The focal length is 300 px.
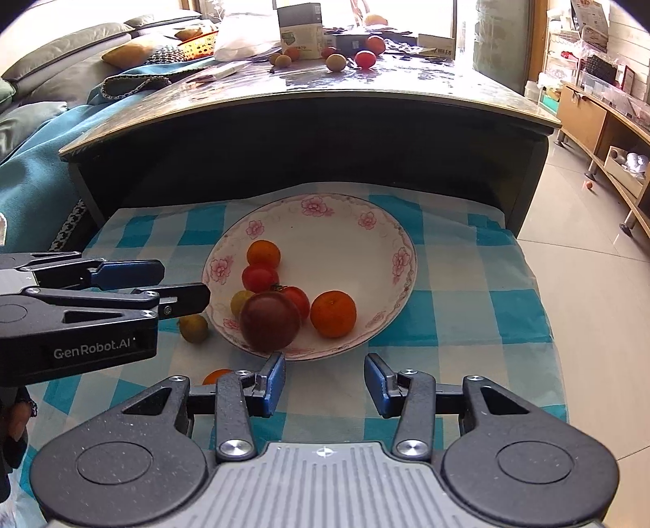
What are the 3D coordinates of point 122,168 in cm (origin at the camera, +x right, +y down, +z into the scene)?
(-27.8, -16.2, 32.1)

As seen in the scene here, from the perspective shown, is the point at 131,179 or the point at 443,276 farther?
the point at 131,179

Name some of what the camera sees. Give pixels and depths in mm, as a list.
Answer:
- white flower-patterned plate (378, 252): 269 mm
- dark maroon round fruit (270, 322): 193 mm
- blue-and-white checked cloth (467, 292): 247 mm

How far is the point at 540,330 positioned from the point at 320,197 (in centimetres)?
24.8

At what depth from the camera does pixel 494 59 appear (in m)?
1.671

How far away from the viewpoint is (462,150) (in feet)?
0.858

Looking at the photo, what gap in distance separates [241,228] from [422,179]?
19.8cm

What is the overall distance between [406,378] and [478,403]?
0.097 feet

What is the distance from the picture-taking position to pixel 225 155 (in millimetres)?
302

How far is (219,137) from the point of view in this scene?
0.922 ft

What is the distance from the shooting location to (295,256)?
0.941 ft

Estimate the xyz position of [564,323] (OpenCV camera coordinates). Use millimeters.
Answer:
(544, 84, 525)

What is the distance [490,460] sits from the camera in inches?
1.86

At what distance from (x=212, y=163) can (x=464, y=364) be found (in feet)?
1.078

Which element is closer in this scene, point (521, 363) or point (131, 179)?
point (521, 363)

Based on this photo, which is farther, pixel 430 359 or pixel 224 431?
pixel 430 359

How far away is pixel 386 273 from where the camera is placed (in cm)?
25.3

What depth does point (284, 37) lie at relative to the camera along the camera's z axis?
447mm
